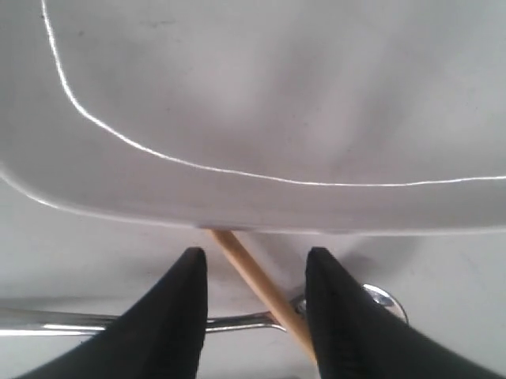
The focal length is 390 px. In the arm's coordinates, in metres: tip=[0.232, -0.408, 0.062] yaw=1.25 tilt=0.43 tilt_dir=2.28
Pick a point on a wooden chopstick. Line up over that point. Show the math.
Wooden chopstick: at (265, 290)
Going straight down, the gripper lands at: (240, 258)
Gap right in the picture: about 0.009 m
Gap up in the picture: about -0.012 m
Picture right, in the arm's axes = (cos(yaw), sin(yaw)) = (cos(1.25), sin(1.25)) = (0.315, 0.949)
Picture up, in the arm's axes = (-sin(yaw), cos(yaw)) = (-0.949, 0.315)
Move = gap right * picture right + gap up * picture up = 0.009 * (0.315, 0.949) + (-0.012) * (-0.949, 0.315) = (0.014, 0.005) m
Target = tip + move = (0.232, -0.408) + (0.014, 0.005) = (0.246, -0.403) m
Distance to move = sqrt(0.014^2 + 0.005^2) = 0.015 m
Lined up already (within 0.02 m)? 0.015 < 0.02, so yes
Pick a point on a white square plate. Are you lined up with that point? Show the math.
White square plate: at (277, 95)
Going straight down, the gripper lands at: (240, 258)
Gap right in the picture: about 0.014 m
Gap up in the picture: about 0.062 m
Picture right, in the arm's axes = (cos(yaw), sin(yaw)) = (cos(1.25), sin(1.25)) = (0.315, 0.949)
Picture up, in the arm's axes = (-sin(yaw), cos(yaw)) = (-0.949, 0.315)
Move = gap right * picture right + gap up * picture up = 0.014 * (0.315, 0.949) + 0.062 * (-0.949, 0.315) = (-0.054, 0.033) m
Target = tip + move = (0.232, -0.408) + (-0.054, 0.033) = (0.178, -0.375) m
Distance to move = sqrt((-0.054)^2 + 0.033^2) = 0.063 m
Lined up (within 0.02 m)? 0.063 >= 0.02, so no
